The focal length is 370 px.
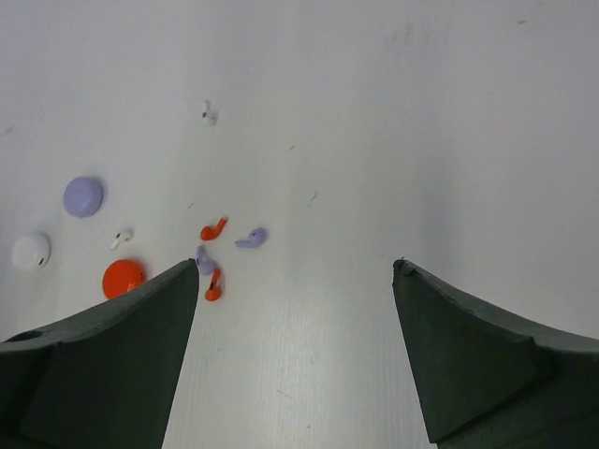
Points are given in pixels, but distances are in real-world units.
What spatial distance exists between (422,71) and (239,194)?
20.8cm

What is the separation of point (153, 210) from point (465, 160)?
32.1cm

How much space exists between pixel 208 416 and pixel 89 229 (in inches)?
10.16

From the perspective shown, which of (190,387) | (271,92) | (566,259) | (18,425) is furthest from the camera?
(271,92)

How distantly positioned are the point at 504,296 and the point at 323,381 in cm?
16.1

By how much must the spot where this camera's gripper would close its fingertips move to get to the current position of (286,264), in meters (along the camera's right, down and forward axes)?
(-0.010, 0.019, 0.192)

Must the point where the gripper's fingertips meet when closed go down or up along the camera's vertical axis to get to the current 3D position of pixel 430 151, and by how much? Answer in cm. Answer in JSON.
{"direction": "up", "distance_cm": 8.1}

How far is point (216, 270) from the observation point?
36.0 cm

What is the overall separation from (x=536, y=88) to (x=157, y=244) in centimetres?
38.5

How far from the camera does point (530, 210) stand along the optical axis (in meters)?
0.281

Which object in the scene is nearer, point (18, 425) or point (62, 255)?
point (18, 425)

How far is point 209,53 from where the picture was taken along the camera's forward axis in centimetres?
41.8

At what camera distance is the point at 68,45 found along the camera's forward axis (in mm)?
508

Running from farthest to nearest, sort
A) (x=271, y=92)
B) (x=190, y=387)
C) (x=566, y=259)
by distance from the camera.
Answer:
(x=271, y=92) → (x=190, y=387) → (x=566, y=259)

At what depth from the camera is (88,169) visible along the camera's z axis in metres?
0.452

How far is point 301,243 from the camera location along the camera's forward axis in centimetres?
34.0

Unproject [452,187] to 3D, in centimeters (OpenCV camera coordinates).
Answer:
(12.7, -3.2, 30.3)

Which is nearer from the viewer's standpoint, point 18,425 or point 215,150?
point 18,425

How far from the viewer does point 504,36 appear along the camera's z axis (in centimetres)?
31.0

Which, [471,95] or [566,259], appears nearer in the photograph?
[566,259]

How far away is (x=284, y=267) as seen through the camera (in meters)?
0.342

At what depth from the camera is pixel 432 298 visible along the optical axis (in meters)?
0.106

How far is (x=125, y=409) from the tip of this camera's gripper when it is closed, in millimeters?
79

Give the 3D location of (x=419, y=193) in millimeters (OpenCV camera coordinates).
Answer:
(103, -28, 312)

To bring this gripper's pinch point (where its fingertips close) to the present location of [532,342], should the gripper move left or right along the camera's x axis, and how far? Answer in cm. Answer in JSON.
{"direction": "right", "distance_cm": 4.5}

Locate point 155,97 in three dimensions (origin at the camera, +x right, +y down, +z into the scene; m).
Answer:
(-0.172, -0.153, 0.434)

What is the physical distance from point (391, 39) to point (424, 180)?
14.3 cm
